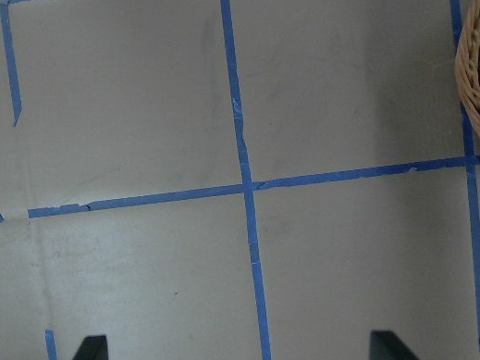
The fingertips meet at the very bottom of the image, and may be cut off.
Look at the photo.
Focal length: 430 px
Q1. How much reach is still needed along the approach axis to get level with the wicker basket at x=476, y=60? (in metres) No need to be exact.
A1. around 0.24 m

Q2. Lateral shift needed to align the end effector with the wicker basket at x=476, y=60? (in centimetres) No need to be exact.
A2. 23 cm to the right

